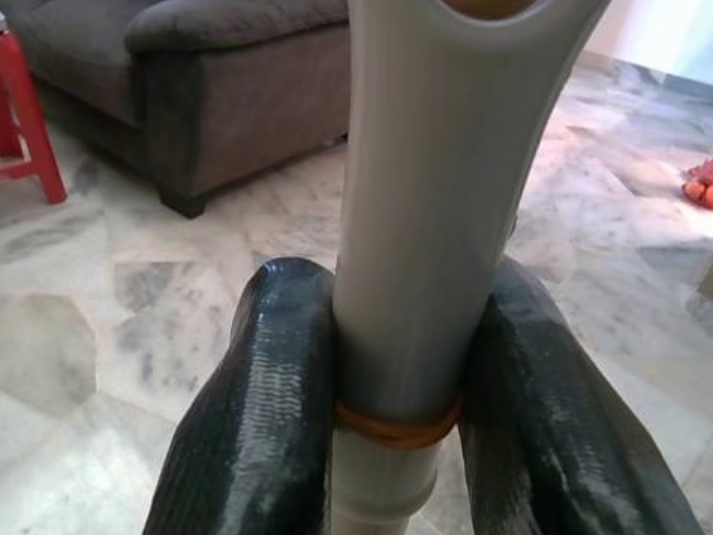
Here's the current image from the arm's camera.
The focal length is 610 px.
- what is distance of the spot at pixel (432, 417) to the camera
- Somewhere near 8.5 cm.
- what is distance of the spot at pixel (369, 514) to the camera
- Somewhere near 10.2 cm.
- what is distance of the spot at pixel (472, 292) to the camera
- Somewhere near 7.4 cm.
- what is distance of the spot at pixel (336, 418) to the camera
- Somewhere near 8.6 cm.
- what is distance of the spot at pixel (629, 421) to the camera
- Somewhere near 7.0 cm.
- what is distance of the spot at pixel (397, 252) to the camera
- Somewhere near 7.0 cm.
